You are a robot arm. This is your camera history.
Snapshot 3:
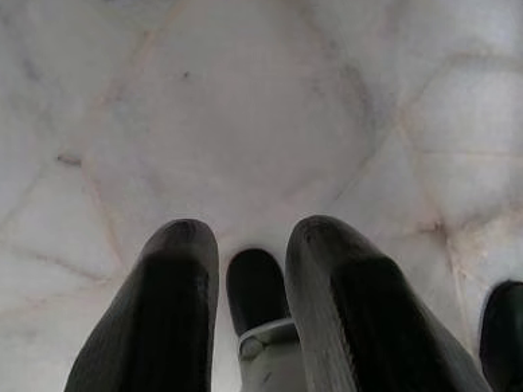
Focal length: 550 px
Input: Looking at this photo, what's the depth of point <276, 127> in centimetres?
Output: 69 centimeters
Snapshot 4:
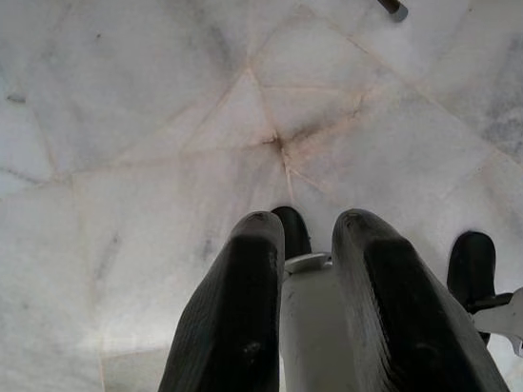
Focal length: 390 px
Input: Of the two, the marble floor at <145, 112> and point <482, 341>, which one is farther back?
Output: the marble floor at <145, 112>
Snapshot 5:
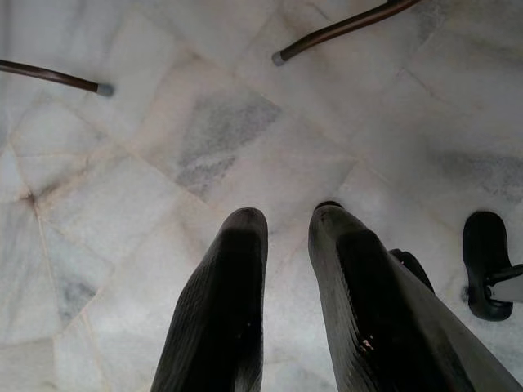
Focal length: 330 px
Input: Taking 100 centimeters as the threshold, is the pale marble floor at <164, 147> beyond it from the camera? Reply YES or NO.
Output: NO
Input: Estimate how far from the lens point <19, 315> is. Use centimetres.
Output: 77 centimeters
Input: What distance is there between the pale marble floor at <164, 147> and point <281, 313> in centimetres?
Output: 43 centimeters
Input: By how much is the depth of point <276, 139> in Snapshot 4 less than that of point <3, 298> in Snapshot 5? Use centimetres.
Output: 11 centimeters
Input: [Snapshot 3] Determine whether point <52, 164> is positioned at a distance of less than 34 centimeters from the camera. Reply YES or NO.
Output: NO
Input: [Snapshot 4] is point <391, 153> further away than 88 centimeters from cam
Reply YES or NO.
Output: NO
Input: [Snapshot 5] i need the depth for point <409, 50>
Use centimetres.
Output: 66 centimeters
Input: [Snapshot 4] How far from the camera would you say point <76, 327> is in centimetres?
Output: 69 centimeters
